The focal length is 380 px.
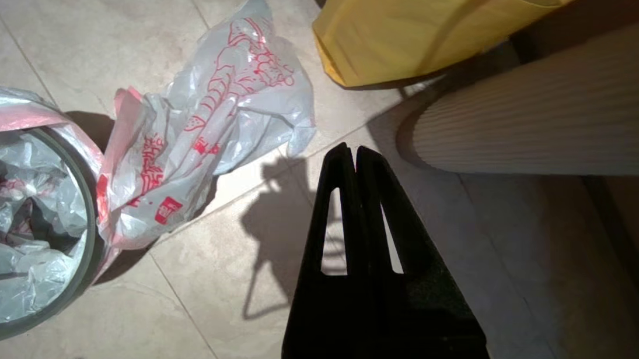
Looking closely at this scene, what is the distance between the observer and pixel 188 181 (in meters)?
0.504

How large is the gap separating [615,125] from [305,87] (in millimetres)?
444

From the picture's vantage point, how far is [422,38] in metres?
0.516

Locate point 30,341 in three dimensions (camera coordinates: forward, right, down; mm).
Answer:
(679, -511, 288)

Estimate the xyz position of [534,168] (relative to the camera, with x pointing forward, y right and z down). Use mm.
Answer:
(461, 266, -13)

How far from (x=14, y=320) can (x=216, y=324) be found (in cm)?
35.4

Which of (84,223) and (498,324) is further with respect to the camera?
(498,324)

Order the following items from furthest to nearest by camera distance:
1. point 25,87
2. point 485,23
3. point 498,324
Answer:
point 498,324, point 25,87, point 485,23

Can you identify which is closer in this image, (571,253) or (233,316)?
(233,316)

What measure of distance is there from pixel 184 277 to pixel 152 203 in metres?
0.298

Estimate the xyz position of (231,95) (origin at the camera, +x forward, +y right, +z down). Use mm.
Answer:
(536, -125, -119)

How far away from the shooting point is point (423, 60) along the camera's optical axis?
0.584m

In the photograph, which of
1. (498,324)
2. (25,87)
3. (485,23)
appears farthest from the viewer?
(498,324)

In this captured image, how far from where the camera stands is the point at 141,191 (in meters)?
0.437

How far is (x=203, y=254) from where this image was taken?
725 millimetres

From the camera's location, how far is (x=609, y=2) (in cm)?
65.4

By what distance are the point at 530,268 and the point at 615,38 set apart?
0.642 metres

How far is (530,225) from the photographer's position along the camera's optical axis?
0.840 m

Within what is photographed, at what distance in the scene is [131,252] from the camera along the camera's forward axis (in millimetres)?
705

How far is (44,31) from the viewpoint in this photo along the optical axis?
660 millimetres

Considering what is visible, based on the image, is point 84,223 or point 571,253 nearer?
point 84,223

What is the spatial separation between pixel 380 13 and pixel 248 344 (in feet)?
2.080

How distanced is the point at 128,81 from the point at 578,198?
38.90 inches
